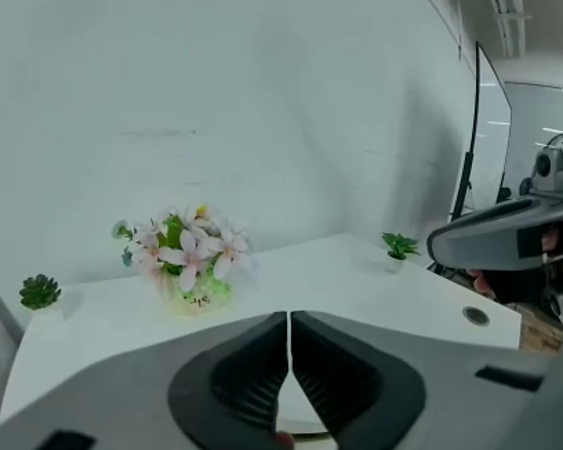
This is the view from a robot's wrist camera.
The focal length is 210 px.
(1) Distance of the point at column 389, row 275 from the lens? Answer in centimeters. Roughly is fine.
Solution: 50 centimeters
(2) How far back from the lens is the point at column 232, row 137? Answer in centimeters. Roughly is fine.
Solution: 47 centimeters
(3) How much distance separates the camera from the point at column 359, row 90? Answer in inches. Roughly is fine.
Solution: 25 inches
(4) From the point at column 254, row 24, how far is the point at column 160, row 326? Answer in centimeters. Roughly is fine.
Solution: 69 centimeters
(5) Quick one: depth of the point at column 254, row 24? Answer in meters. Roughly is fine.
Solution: 0.39 meters
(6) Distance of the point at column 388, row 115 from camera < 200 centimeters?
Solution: Yes
